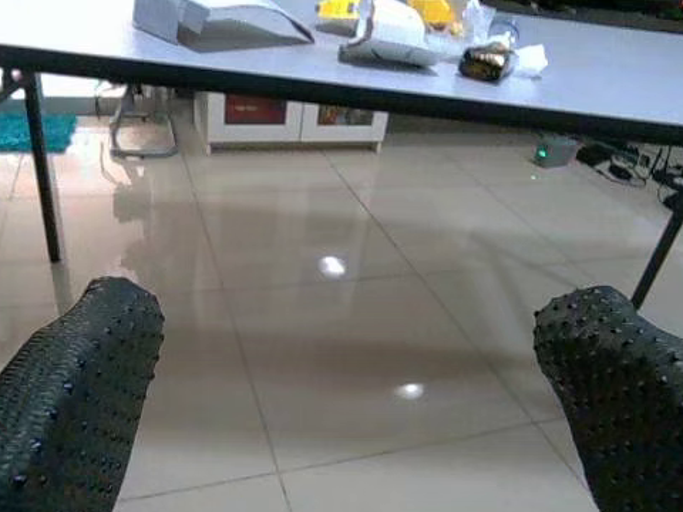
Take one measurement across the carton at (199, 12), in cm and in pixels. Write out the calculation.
Physical span ≈ 17.9 cm
Edge pixels: (133, 12), (285, 12)
Span in pixels = 285 - 133 = 152 px
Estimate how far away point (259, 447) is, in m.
1.018
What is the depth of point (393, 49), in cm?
64.3
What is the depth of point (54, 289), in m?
1.312
